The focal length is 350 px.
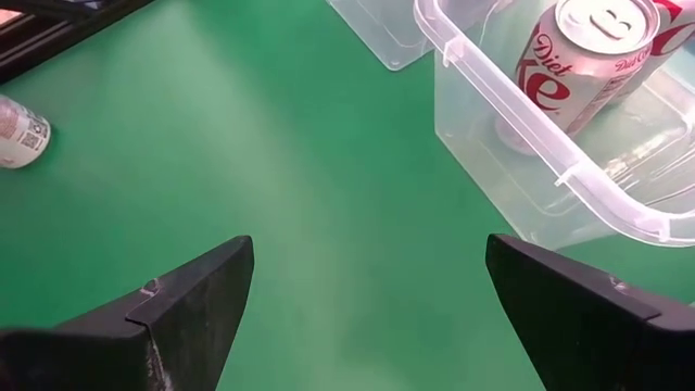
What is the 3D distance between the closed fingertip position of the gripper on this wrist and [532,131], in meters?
0.106

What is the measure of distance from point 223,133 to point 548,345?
1.120ft

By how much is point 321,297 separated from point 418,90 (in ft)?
0.702

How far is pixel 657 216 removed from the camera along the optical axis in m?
0.140

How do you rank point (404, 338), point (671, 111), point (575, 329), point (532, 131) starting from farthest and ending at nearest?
point (671, 111), point (404, 338), point (532, 131), point (575, 329)

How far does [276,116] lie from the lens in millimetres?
359

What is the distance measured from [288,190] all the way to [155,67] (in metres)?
0.234

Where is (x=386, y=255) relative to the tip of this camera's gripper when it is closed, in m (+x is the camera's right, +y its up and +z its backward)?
(0.023, -0.032, -0.186)

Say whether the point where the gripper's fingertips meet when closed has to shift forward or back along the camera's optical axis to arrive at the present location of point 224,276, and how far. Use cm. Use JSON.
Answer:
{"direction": "back", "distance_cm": 2.4}

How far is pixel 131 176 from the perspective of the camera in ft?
1.179

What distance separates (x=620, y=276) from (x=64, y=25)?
0.639 m

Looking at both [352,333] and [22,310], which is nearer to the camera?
[352,333]

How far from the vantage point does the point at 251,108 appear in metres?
0.367

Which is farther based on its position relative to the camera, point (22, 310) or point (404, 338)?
point (22, 310)

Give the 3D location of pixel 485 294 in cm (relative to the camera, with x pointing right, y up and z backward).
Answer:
(10.9, -7.8, -27.4)

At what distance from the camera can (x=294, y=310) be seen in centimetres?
29.0

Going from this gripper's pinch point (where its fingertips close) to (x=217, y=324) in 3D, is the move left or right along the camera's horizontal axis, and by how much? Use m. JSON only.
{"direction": "left", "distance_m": 0.041}

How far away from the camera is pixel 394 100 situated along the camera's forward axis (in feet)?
1.135

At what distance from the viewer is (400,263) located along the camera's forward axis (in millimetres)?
291

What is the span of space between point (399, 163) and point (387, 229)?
0.063m

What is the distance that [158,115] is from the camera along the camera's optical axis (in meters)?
0.382

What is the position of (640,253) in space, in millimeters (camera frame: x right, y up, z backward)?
(226, -45, -268)

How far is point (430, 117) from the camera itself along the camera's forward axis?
33.4cm

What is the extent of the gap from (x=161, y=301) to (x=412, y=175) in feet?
0.886

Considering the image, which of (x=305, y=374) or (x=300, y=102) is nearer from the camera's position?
(x=305, y=374)

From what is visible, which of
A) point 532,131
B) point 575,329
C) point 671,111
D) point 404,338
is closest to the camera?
point 575,329

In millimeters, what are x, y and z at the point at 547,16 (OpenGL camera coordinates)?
(122, 108, -212)
